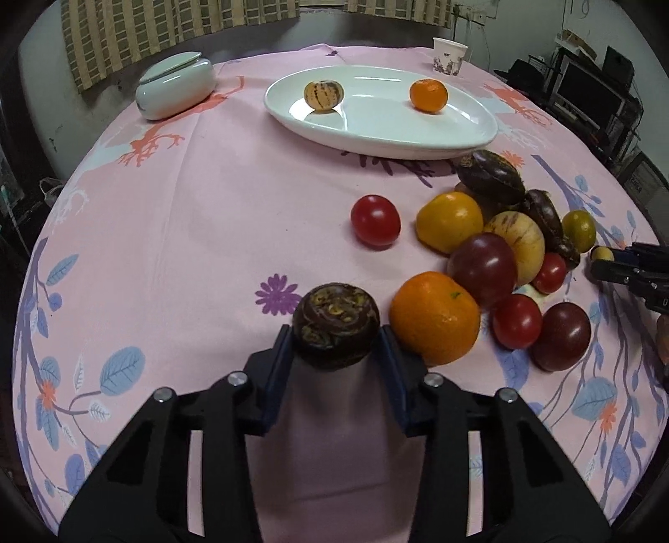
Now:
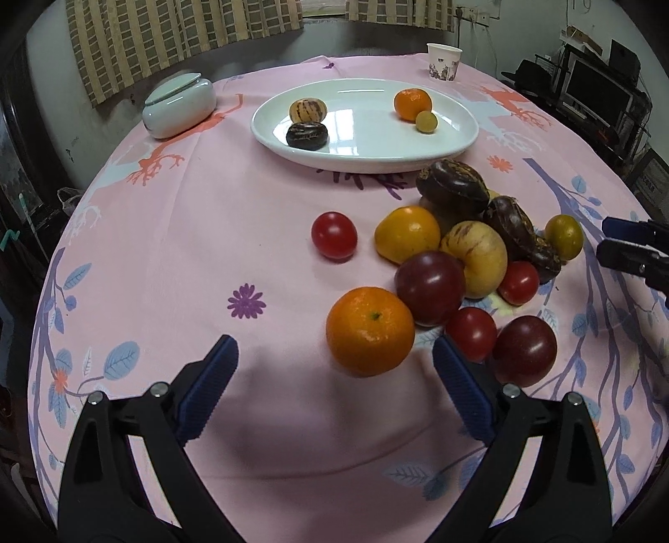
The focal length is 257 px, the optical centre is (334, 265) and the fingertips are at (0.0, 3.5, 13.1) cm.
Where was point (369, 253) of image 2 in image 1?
[409, 240]
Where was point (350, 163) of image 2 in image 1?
[382, 145]
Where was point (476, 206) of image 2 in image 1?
[514, 197]
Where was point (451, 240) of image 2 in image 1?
[498, 228]
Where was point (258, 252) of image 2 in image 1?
[285, 238]
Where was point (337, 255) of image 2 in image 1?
[379, 241]
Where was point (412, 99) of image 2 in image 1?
[429, 90]
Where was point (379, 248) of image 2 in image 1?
[421, 235]
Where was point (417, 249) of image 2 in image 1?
[465, 235]
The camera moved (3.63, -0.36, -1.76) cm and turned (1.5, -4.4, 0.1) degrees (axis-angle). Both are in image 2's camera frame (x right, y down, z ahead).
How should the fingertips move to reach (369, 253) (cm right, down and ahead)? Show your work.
Match in image 1: (409, 240)
Lens distortion: small
Without the rotation = (409, 240) rotated by (-1.5, 4.4, -0.1) degrees = (431, 246)
Shift in x = 431 - 369 = 62 px
Pixels from centre = 431 - 334 = 97 px
Depth = (focal length * move right - pixels from centre * move ahead) / shift = (257 * 3.63 - 97 * (-1.76)) / 62 = (932.91 - (-170.72)) / 62 = 1103.63 / 62 = 17.8 cm
Right of the camera = (x - centre x) * depth / focal length = (369 - 334) * 17.8 / 257 = 2.4 cm
Down from the camera = (y - centre y) * depth / focal length = (253 - 265) * 17.8 / 257 = -0.8 cm
From the fingertips = (right, down, depth) - fingertips = (2.4, -0.8, 17.8) - (0.0, 3.5, 13.1) = (2.4, -4.3, 4.7) cm
Is that point where the fingertips would close? no
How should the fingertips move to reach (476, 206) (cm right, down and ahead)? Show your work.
Match in image 1: (514, 197)
Lens distortion: too large to triangulate
Estimated depth ~ 13.9 cm
Right of the camera ~ 8.8 cm
Down from the camera ~ -3.6 cm
From the fingertips = (right, down, depth) - fingertips = (8.8, -3.6, 13.9) - (0.0, 3.5, 13.1) = (8.8, -7.1, 0.8) cm
Is that point where the fingertips would close? no
